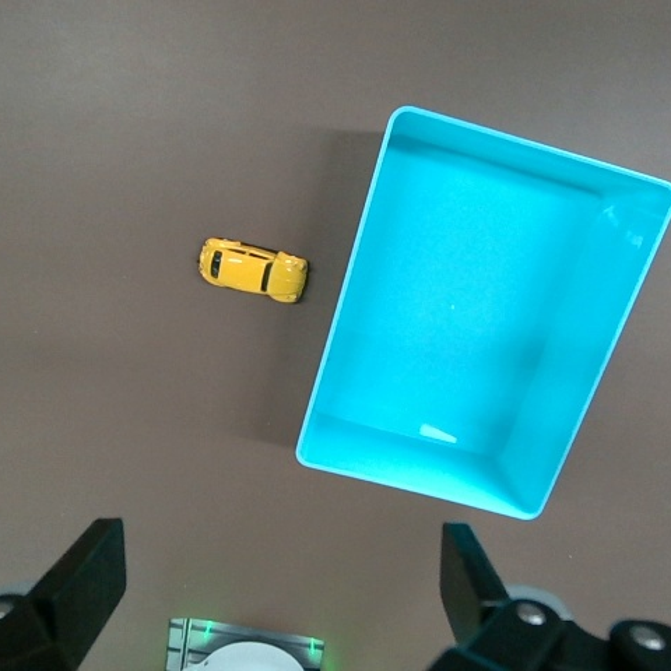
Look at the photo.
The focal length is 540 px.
Question: Name the horizontal side of the turquoise bin seen at 505,250, as seen in the picture, where the gripper is.
[A] right [B] left
Answer: B

Question: Taking the turquoise bin seen at 505,250 as reference, does the yellow beetle car seen at 231,264 lie to the right or left of it in the picture?
[A] right [B] left
Answer: B

Question: Should the gripper be moved down or up in the picture so that it moves away from the turquoise bin seen at 505,250?
[A] up [B] down
Answer: B

